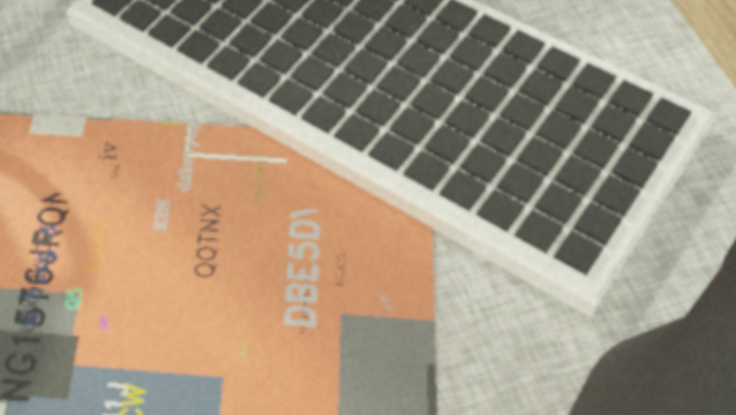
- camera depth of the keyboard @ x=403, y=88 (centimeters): 58.7
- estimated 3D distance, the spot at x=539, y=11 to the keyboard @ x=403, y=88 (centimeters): 10.6
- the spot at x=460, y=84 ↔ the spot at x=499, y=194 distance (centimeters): 6.6
